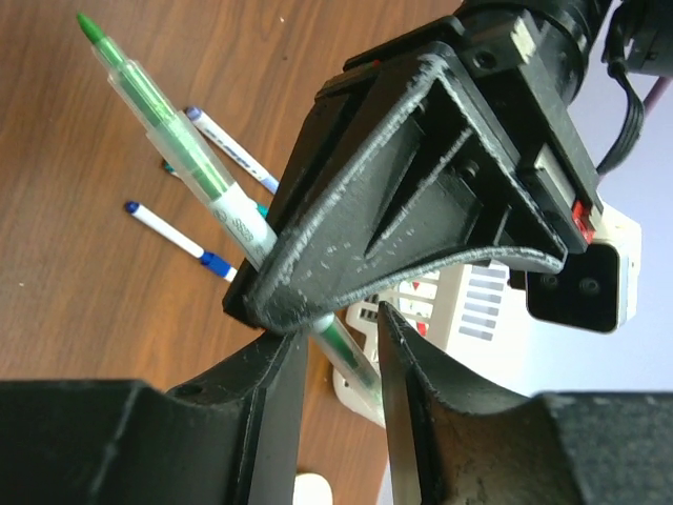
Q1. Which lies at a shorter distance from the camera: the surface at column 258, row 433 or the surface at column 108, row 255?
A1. The surface at column 258, row 433.

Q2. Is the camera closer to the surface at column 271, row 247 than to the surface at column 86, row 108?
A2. Yes.

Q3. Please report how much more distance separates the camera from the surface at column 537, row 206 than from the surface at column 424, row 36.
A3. About 2.3 centimetres.

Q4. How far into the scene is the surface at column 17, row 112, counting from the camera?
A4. About 24.1 centimetres.

